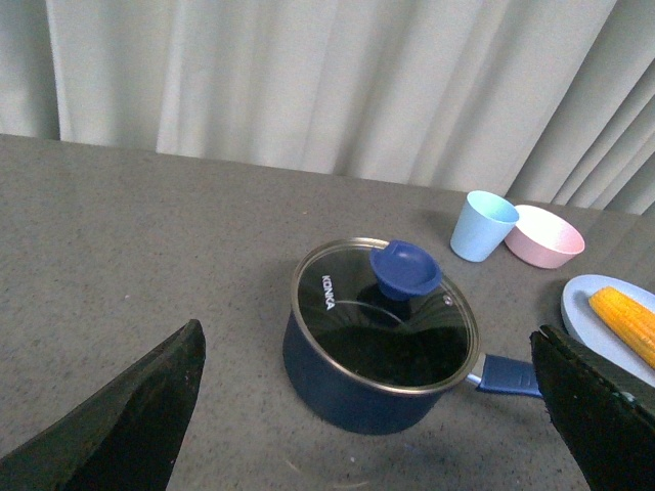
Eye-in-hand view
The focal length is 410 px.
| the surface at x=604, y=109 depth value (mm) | 662 |
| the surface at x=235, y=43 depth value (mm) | 550 |
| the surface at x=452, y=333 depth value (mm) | 353 |
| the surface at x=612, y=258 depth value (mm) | 705 |
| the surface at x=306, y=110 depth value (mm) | 606 |
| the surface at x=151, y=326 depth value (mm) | 380 |
